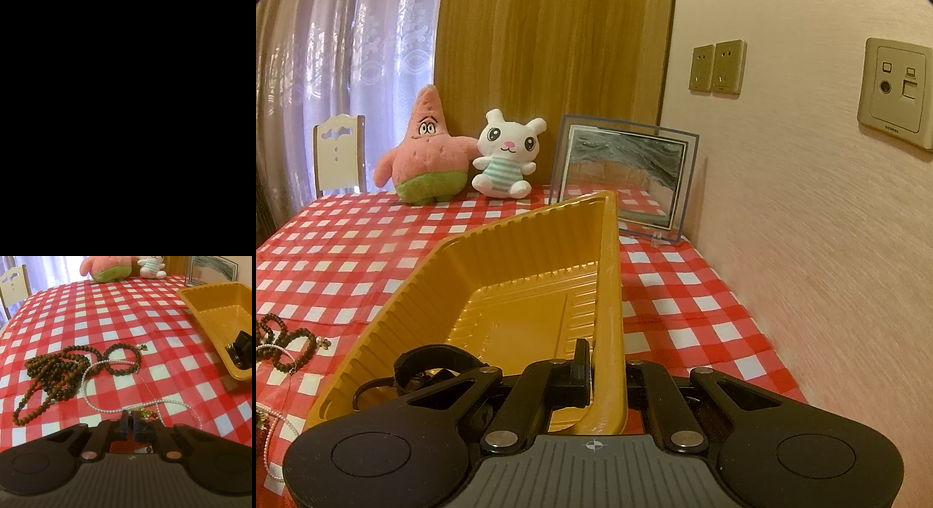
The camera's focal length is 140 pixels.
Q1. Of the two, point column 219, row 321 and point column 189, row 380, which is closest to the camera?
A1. point column 189, row 380

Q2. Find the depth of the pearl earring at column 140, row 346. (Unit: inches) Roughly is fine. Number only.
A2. 9

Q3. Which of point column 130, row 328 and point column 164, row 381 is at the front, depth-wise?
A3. point column 164, row 381

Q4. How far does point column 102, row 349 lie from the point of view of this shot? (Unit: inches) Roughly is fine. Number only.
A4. 9

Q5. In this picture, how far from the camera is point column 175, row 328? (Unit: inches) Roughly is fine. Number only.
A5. 10

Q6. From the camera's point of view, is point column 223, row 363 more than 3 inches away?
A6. yes

